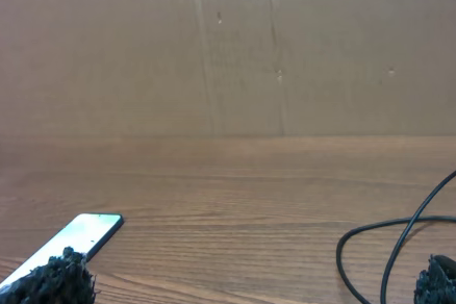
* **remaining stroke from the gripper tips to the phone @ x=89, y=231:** 274 mm
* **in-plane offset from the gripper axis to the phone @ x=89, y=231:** left by 224 mm / down by 206 mm
